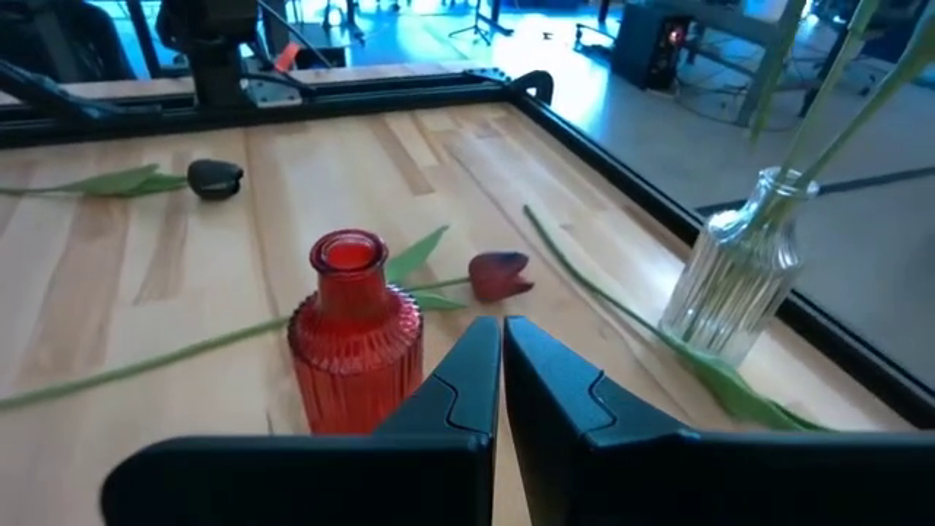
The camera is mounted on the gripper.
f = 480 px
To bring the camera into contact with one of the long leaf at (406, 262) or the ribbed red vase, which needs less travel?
the ribbed red vase

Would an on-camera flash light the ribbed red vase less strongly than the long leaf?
no

